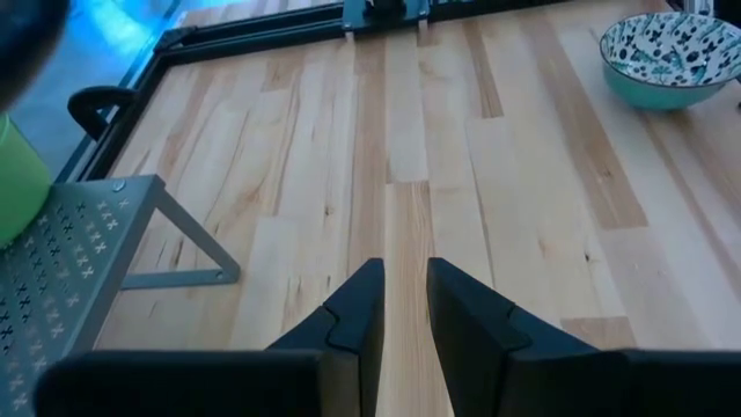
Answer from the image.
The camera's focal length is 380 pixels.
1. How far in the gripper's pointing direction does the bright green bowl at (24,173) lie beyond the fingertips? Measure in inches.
5.1 in
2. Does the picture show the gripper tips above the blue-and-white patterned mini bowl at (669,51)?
no
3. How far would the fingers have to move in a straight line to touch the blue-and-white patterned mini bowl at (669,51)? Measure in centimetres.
44.3 cm
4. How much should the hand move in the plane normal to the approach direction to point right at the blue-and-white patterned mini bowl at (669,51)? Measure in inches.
11.6 in right; 3.2 in up
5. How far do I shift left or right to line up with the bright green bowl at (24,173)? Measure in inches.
9.0 in left
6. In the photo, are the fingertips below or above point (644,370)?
above
